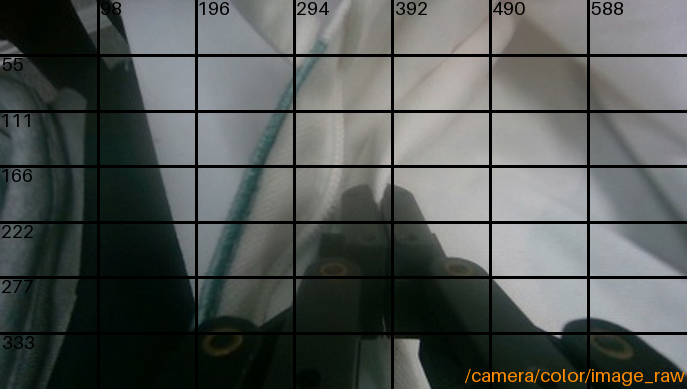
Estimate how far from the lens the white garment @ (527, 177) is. about 17.3 centimeters
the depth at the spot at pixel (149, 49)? about 19.0 centimeters
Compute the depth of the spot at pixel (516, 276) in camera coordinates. about 15.1 centimeters
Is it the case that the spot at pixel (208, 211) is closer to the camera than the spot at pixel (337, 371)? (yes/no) no
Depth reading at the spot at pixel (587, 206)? about 16.8 centimeters
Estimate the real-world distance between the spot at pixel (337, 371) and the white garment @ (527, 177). about 15.6 centimeters
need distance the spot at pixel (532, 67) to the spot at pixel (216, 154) about 17.4 centimeters
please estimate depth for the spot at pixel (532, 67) about 19.2 centimeters
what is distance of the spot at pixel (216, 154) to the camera about 17.0 centimeters
